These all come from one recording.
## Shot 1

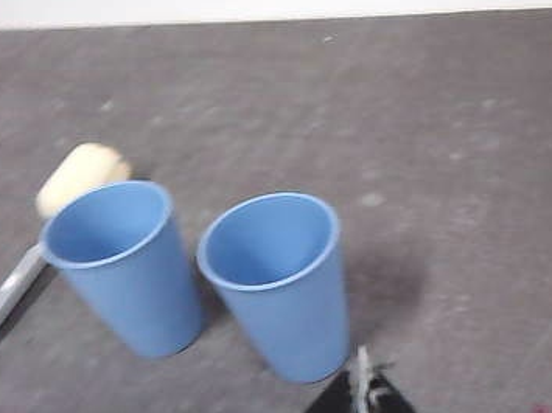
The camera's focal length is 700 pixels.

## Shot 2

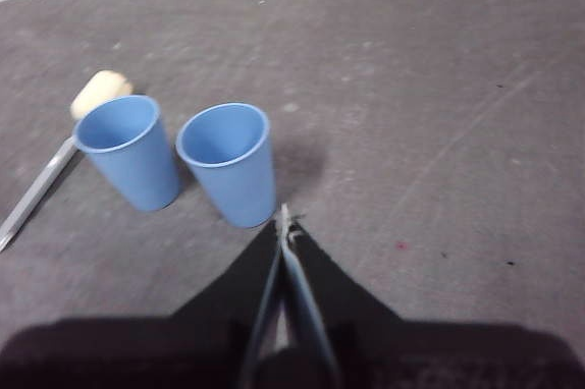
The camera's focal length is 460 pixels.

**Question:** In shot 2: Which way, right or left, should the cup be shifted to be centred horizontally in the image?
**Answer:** Right

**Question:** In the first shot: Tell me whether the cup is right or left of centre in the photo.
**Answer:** Left

